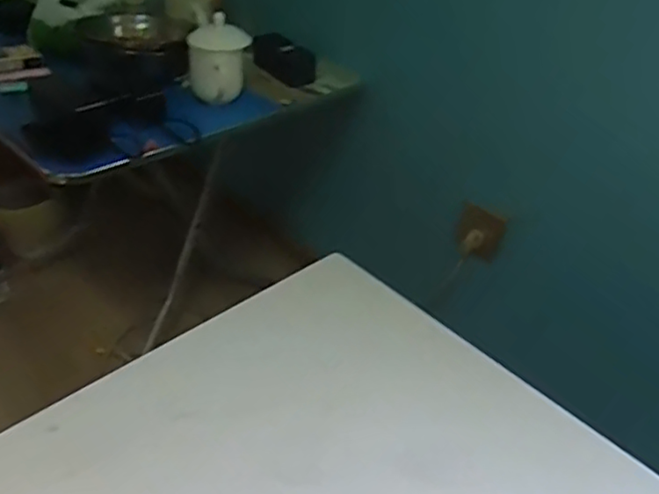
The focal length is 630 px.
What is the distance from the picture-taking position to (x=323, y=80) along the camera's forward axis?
1.10m

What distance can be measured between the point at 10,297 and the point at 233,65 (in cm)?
74.5

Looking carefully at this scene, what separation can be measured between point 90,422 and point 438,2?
3.223 ft

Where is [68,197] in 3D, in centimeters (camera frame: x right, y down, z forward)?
(-56.3, -10.7, 136.5)

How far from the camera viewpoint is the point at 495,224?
3.443 feet

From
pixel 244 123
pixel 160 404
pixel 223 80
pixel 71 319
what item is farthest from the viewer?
pixel 71 319

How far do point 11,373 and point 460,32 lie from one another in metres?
1.13

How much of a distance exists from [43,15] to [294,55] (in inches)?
18.38

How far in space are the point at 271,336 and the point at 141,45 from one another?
2.005 feet

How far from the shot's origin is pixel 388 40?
1244 mm

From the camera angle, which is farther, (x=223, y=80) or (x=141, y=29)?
(x=141, y=29)

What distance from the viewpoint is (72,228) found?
134.9 centimetres

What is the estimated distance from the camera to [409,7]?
122.0cm

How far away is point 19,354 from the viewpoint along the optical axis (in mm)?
1309

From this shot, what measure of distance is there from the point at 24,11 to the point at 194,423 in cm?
89.5

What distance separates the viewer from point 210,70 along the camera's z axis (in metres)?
0.93

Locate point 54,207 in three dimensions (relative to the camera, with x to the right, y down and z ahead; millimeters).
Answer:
(-602, -86, 1388)

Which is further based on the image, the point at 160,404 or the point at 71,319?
the point at 71,319

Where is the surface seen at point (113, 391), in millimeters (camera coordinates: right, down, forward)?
(-213, 143, 625)

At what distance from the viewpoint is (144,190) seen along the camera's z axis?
120.2 centimetres

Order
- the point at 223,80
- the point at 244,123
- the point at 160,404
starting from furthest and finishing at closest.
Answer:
the point at 244,123
the point at 223,80
the point at 160,404

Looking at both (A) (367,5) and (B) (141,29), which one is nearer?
(B) (141,29)

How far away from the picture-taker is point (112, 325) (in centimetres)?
130.1
